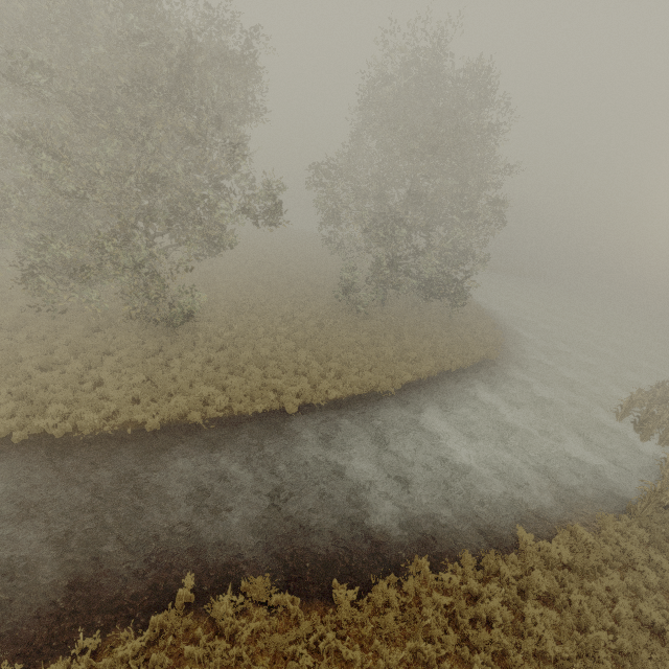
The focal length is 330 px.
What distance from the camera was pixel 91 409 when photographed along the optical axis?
12094mm

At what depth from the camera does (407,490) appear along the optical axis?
1191 centimetres

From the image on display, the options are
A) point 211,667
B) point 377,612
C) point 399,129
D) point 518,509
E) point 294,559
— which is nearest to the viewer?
point 211,667

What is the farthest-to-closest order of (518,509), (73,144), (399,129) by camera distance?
(399,129) → (73,144) → (518,509)

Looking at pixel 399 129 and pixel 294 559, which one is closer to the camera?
pixel 294 559

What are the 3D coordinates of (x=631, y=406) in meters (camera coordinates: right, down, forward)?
(16.53, 3.98, 18.59)

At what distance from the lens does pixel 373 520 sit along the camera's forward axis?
1059 cm

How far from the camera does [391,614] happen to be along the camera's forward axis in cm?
771

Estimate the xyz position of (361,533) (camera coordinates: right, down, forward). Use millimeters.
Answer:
(804, 6004, 10086)

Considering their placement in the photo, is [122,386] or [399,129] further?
[399,129]

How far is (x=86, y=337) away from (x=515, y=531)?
66.6 feet

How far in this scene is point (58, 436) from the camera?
11070mm

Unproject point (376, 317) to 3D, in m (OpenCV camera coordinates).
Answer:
(3.28, -1.34, 25.95)

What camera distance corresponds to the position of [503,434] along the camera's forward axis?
52.8ft

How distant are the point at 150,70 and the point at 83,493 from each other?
15548mm

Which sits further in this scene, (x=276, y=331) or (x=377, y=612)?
(x=276, y=331)

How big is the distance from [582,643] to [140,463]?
43.2 ft

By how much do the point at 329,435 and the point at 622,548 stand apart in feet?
33.6

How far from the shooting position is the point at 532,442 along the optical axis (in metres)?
15.9

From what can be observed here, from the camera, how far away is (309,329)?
70.9 ft
